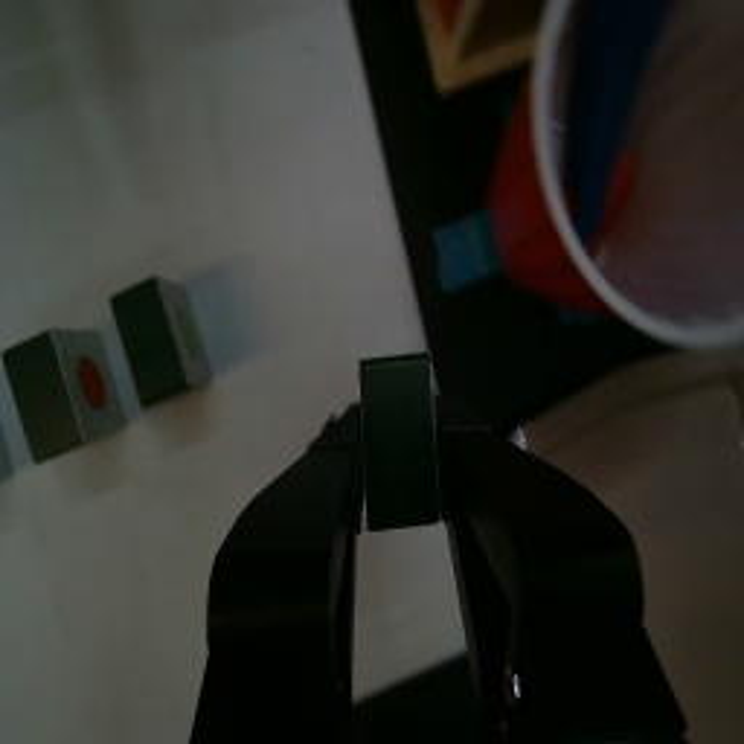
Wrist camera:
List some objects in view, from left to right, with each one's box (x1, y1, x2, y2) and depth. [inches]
1. blue block: [433, 209, 503, 294]; 8.8 in
2. red plastic object: [488, 90, 636, 314]; 6.5 in
3. white plastic bucket: [529, 0, 744, 349]; 6.5 in
4. blue block: [558, 308, 604, 328]; 8.9 in

